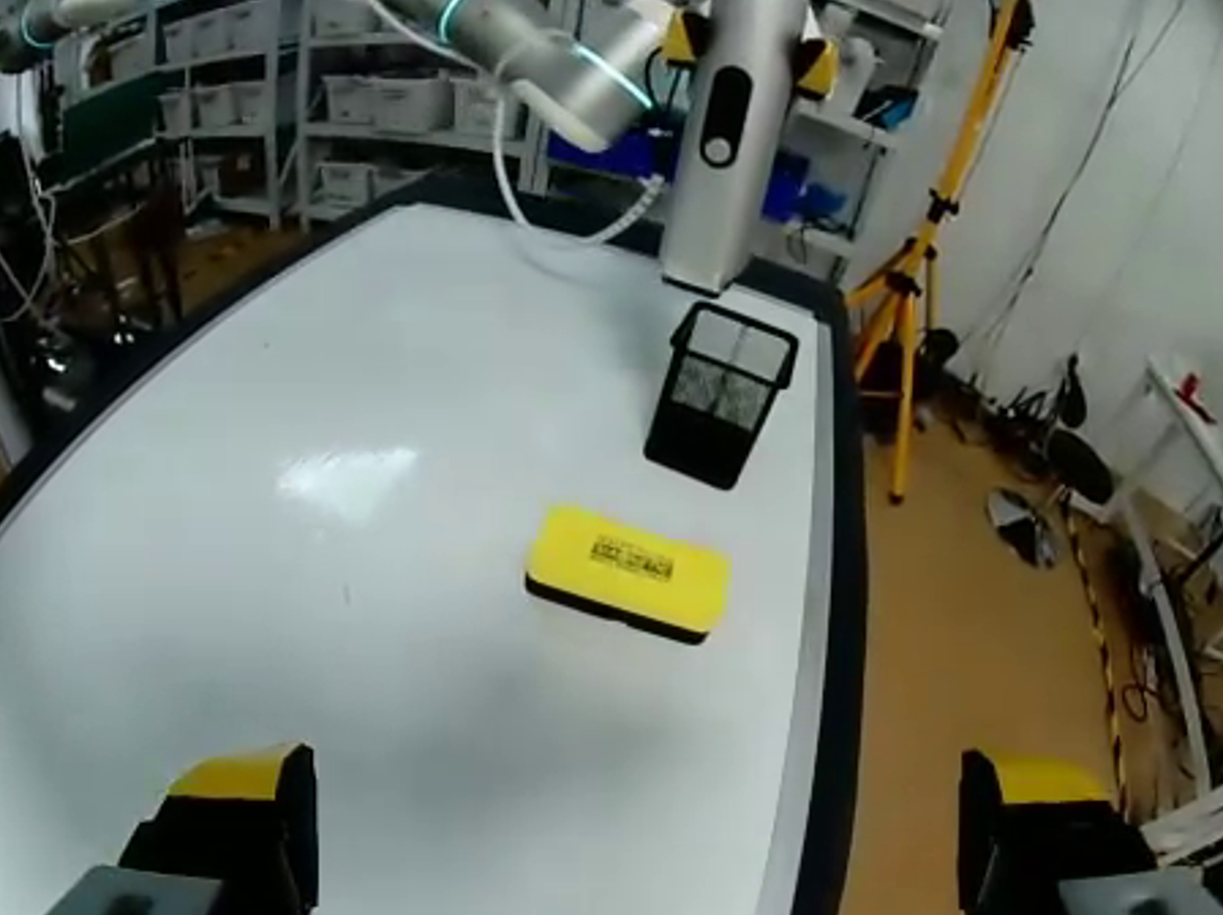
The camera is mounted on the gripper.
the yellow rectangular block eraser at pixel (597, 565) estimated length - 107 mm
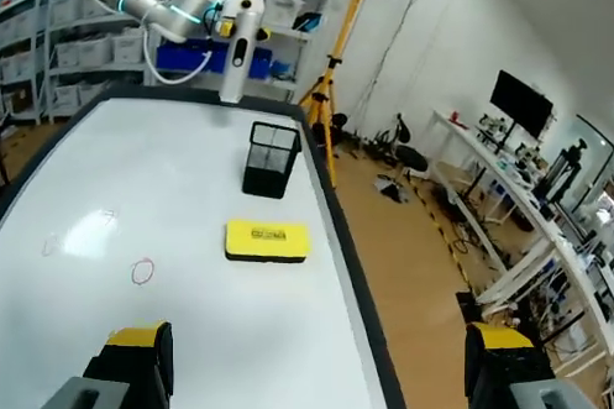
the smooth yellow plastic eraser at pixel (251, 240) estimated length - 107 mm
